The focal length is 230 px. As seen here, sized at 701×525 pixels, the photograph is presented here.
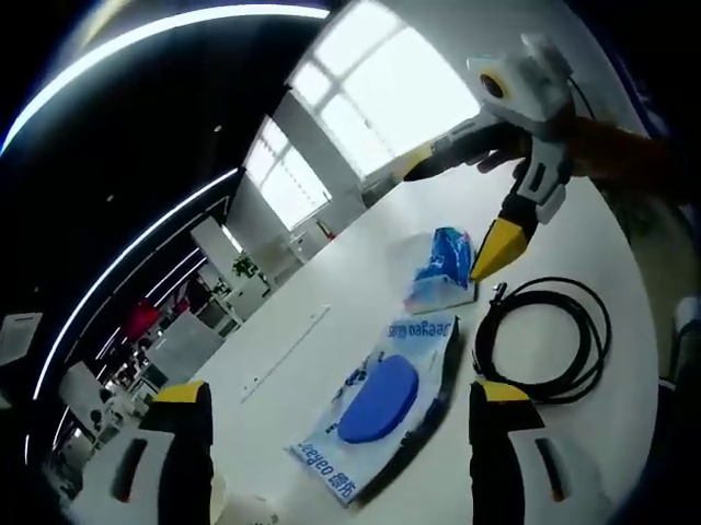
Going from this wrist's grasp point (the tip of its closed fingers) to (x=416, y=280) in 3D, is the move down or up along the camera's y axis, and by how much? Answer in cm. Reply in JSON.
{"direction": "up", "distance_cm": 4.8}

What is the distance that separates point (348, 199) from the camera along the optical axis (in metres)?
2.06

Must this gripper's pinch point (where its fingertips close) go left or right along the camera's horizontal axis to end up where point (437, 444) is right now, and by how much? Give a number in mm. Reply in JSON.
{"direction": "right", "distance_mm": 80}

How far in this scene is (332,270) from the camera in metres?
0.75

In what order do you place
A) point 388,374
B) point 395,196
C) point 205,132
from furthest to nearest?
point 205,132 → point 395,196 → point 388,374

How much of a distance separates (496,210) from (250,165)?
488.7cm

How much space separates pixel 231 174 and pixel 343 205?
3.36 meters

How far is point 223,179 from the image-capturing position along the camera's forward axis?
13.147ft

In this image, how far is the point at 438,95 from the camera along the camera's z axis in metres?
1.49

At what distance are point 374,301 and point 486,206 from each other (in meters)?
0.33

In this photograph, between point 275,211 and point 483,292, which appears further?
point 275,211

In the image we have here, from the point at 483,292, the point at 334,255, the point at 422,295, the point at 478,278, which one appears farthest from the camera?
the point at 334,255

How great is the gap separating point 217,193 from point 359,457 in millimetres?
5947

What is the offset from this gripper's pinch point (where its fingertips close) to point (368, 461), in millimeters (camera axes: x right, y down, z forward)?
(22, 110, 33)

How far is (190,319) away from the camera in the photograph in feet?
4.14

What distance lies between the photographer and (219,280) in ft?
17.27

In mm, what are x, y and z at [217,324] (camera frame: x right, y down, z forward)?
(-1508, 539, 2390)

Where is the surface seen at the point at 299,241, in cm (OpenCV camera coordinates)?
(-69.5, -55.5, 339.3)

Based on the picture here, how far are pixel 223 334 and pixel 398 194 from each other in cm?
239.7

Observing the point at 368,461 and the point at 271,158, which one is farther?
the point at 271,158

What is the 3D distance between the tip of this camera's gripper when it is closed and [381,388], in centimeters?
12.2

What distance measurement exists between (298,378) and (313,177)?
11.352ft

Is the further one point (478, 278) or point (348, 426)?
point (348, 426)

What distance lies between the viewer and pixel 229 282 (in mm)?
5223

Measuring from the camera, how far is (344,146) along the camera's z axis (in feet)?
8.49

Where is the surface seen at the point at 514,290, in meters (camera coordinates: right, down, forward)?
(0.184, 0.013, 0.206)

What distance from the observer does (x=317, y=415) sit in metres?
0.26
